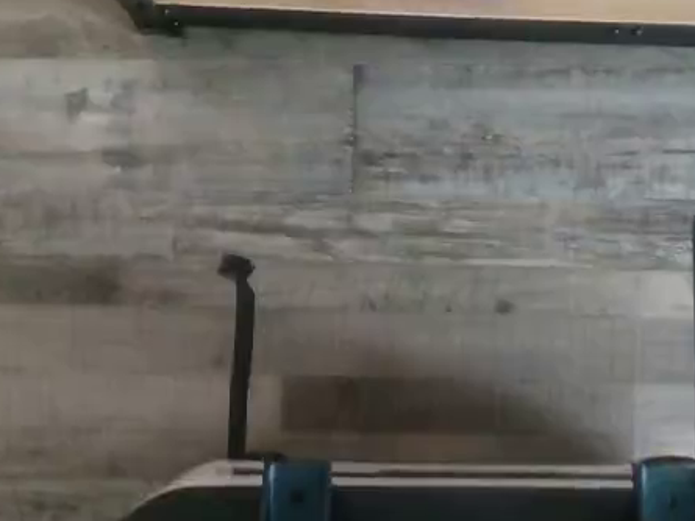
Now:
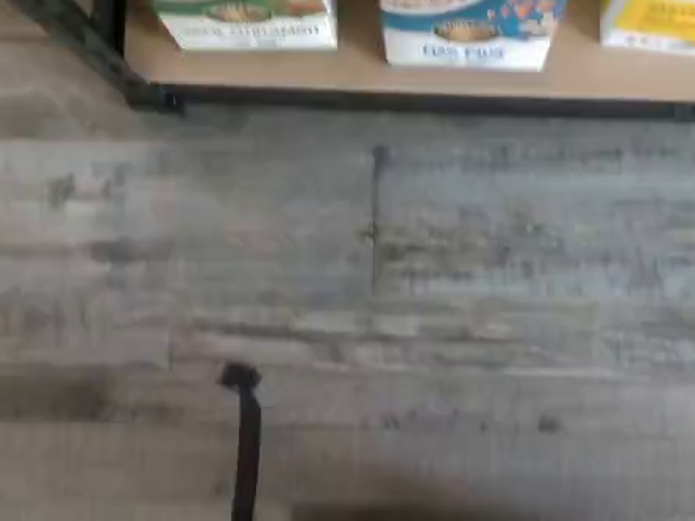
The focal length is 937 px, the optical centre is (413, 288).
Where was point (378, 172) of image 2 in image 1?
[357, 88]
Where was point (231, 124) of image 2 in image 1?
[227, 43]
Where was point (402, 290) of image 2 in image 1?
[378, 191]
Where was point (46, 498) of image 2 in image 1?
[67, 371]
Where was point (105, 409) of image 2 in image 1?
[117, 294]
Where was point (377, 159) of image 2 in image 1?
[356, 76]
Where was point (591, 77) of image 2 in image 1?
[541, 0]
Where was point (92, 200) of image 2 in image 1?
[104, 112]
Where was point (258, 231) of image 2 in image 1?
[251, 139]
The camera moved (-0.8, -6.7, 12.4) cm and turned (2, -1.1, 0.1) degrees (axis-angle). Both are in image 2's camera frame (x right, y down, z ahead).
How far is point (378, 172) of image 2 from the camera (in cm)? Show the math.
Match in image 1: (357, 88)
Lens distortion: small
Without the rotation = (357, 88) rotated by (-2, 1.1, -0.1) degrees = (375, 122)
Disparity in y = 122 - 172 = -50 px
Pixels from centre = 122 - 288 = -166 px
Depth = (focal length * move down - pixels from centre * move ahead) / disparity = (937 * (-6.7) - (-166) * 12.4) / (-50) = (-6277.9 - (-2058.4)) / (-50) = -4219.5 / (-50) = 84.4 cm
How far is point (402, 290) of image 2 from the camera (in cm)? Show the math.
Match in image 1: (378, 191)
Lens distortion: small
Without the rotation = (378, 191) rotated by (-2, 1.1, -0.1) degrees = (396, 224)
Disparity in y = 224 - 290 = -66 px
Pixels from centre = 224 - 288 = -64 px
Depth = (focal length * move down - pixels from centre * move ahead) / disparity = (937 * (-6.7) - (-64) * 12.4) / (-66) = (-6277.9 - (-793.6)) / (-66) = -5484.3 / (-66) = 83.1 cm
